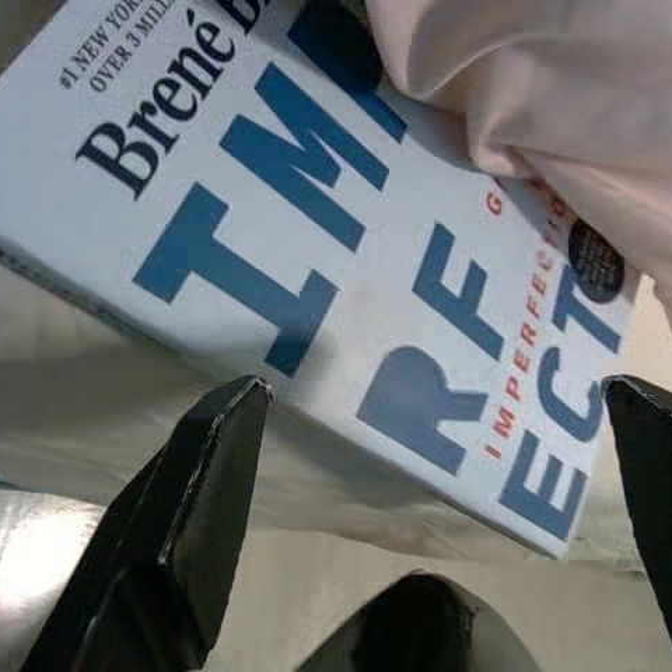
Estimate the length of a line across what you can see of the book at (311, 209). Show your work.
Actual size ≈ 18.9 cm
Edge pixels: (20, 54), (607, 367)
Apparent size = √((607 - 20)² + (367 - 54)²) = 665 px
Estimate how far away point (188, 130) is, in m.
0.12
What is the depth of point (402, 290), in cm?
15.2
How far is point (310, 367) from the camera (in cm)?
13.4
